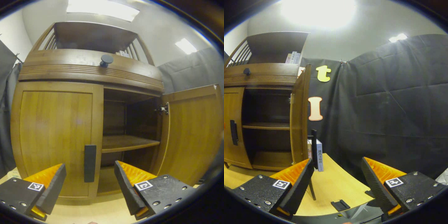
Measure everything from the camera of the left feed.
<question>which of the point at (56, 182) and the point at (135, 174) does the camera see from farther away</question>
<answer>The point at (135, 174).</answer>
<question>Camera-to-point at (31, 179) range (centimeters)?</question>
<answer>5.1cm.</answer>
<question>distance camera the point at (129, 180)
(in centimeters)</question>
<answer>7.9cm.</answer>
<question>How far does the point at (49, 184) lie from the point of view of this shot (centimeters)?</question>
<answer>5.5cm.</answer>
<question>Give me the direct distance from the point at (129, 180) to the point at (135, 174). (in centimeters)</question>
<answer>1.6cm.</answer>
